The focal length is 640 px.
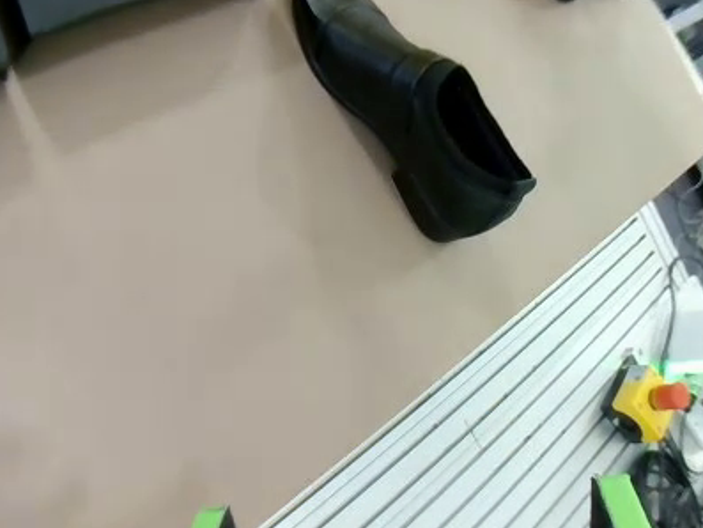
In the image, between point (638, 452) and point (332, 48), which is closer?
point (332, 48)

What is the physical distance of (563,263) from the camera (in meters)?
0.619

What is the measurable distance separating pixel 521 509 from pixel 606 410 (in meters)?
0.200

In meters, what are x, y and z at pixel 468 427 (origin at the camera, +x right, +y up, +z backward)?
(0.127, -0.179, -0.681)

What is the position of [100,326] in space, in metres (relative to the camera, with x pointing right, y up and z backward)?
(-0.163, -0.038, -0.393)

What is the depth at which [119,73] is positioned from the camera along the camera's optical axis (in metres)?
0.440

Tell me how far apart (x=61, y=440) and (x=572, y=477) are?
0.614 m

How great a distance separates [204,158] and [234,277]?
0.296ft

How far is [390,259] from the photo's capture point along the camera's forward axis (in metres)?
0.516

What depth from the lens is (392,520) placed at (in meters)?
0.608

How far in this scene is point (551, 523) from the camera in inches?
27.75

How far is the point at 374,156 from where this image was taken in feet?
1.749

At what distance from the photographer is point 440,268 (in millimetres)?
538

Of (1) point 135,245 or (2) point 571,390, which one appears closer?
(1) point 135,245

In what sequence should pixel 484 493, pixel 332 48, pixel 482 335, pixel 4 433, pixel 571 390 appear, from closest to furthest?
pixel 4 433 < pixel 332 48 < pixel 482 335 < pixel 484 493 < pixel 571 390

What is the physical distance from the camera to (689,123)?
0.836 metres

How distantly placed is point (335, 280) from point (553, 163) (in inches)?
11.71

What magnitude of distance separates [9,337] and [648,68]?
0.833m

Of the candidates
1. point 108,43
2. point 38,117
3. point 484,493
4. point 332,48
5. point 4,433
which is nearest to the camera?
point 4,433

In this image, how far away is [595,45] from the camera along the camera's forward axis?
75.2 cm

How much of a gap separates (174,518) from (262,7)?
15.85 inches

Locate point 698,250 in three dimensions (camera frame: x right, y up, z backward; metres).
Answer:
(1.403, 0.078, -2.356)

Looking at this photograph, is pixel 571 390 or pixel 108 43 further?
pixel 571 390
